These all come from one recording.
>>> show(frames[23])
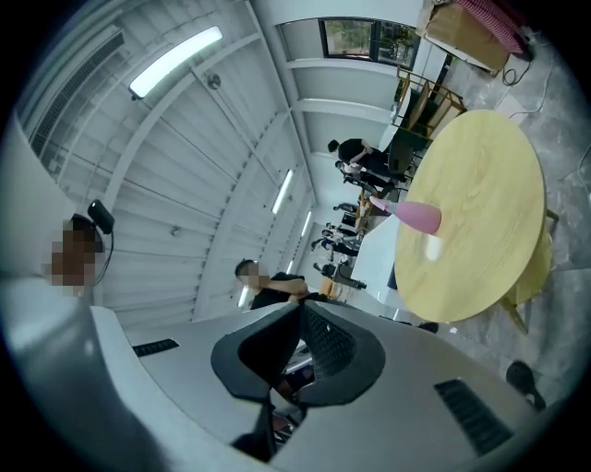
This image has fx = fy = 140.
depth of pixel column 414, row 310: 0.9 ft
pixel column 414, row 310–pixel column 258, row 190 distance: 9.4 ft
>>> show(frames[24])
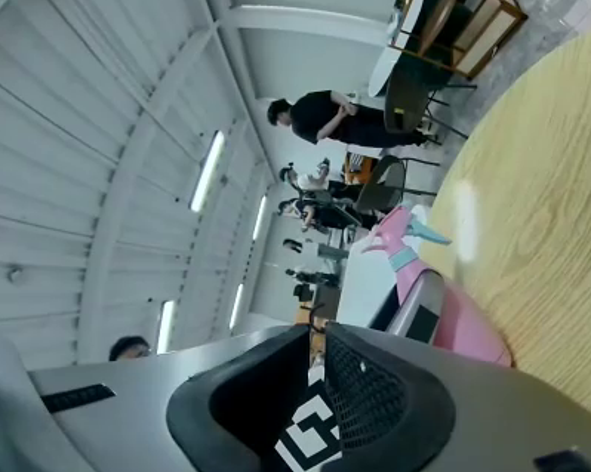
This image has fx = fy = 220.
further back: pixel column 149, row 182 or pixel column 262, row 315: Pixel column 262, row 315
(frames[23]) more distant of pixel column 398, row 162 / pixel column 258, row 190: Pixel column 258, row 190
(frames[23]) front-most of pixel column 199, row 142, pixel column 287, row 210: Pixel column 199, row 142
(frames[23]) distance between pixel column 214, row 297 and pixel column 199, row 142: 8.5 ft
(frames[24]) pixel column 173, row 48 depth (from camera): 5.6 ft
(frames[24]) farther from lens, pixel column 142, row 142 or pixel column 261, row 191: Pixel column 261, row 191
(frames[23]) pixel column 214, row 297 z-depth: 7.6 ft
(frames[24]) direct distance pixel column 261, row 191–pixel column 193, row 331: 8.8 ft
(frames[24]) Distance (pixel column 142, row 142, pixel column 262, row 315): 10.6 ft
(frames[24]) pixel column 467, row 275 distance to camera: 0.8 ft
